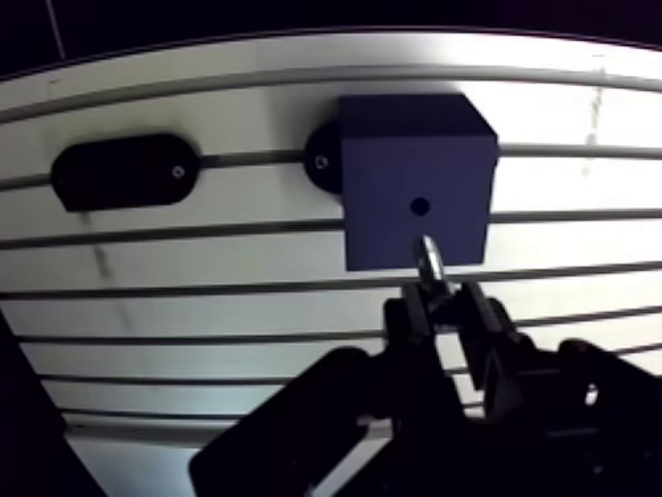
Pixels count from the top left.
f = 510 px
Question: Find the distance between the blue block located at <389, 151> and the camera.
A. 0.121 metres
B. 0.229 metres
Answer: B

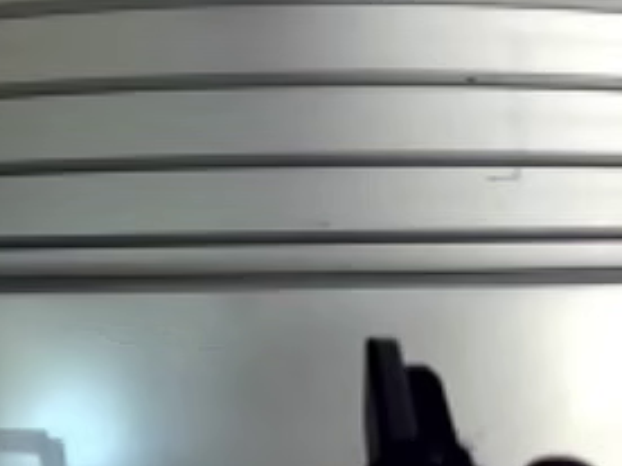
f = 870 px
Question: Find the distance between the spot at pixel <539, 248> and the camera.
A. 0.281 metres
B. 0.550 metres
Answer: B

